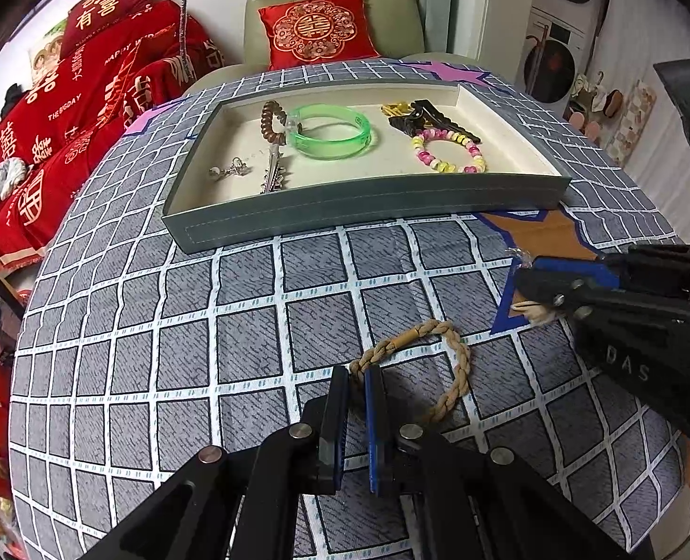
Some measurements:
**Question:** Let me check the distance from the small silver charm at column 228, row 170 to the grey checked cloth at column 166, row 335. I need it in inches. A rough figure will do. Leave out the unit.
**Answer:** 6

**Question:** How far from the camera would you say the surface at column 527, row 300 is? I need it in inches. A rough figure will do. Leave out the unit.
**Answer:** 6

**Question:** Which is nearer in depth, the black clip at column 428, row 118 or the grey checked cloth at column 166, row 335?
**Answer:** grey checked cloth

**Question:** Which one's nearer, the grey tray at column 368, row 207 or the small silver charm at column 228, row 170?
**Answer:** grey tray

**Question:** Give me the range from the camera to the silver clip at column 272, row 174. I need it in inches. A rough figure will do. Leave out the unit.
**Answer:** 8

